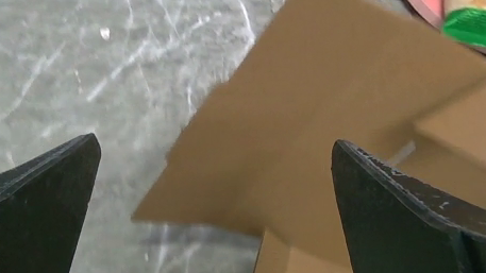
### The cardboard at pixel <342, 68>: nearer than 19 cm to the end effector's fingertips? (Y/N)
Y

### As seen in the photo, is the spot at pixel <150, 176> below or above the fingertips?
below

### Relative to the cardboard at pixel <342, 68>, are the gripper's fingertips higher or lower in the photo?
lower

